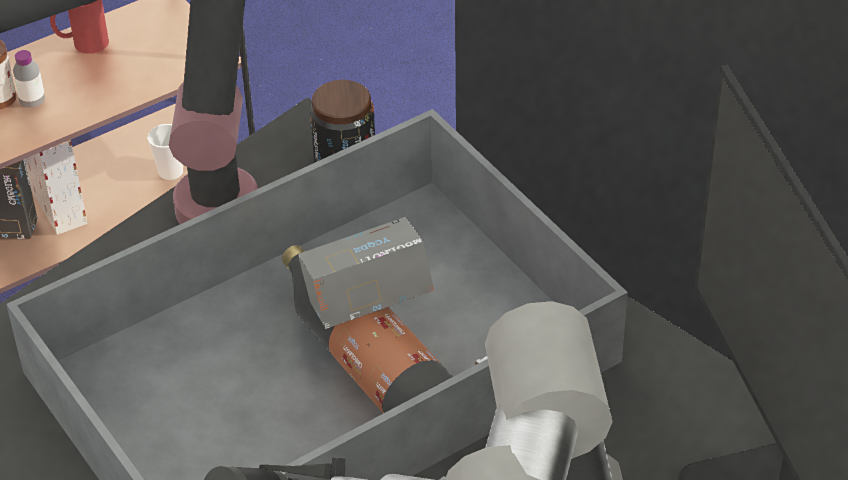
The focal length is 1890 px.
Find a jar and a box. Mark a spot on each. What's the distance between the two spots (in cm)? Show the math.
Jar: at (340, 117), depth: about 243.8 cm
Box: at (366, 272), depth: about 217.6 cm
Offset across the image: about 20.0 cm
Depth offset = 243.8 - 217.6 = 26.2 cm
Total distance = sqrt(offset across the image^2 + depth offset^2) = sqrt(20.0^2 + 26.2^2) = 33.0 cm
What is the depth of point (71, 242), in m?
3.689
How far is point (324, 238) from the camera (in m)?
2.431
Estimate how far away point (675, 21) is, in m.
2.501
